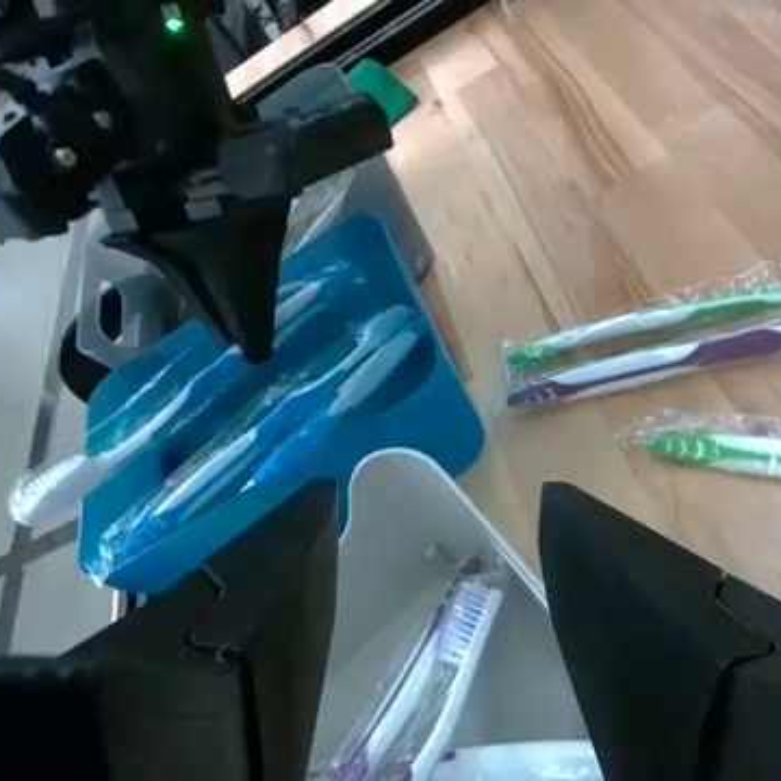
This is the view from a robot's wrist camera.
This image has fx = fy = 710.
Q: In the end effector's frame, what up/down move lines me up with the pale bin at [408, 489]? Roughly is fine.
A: Down: 6 cm.
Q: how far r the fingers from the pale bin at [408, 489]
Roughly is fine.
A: Roughly 14 cm.
